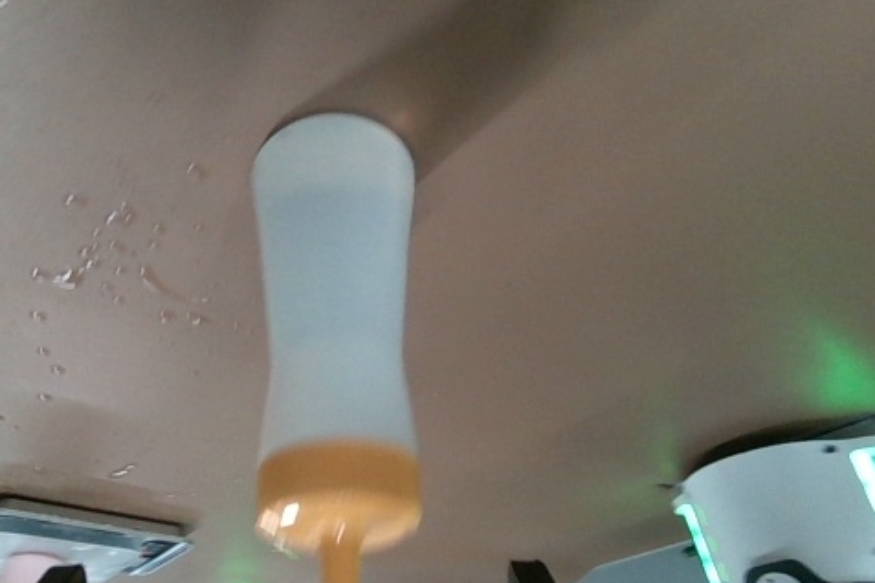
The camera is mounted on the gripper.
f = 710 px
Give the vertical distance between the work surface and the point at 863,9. About 0.0 centimeters
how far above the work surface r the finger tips About 18.5 centimeters
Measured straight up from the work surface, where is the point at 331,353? About 10.5 centimeters
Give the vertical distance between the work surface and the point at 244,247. About 0.0 centimeters
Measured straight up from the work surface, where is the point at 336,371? About 11.3 centimeters
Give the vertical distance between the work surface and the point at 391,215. About 4.2 centimeters
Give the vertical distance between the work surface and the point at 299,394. About 11.9 centimeters
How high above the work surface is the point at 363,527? About 16.1 centimeters
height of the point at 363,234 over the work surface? About 5.6 centimeters
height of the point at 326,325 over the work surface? About 9.5 centimeters
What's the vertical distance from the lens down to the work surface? About 22.7 centimeters
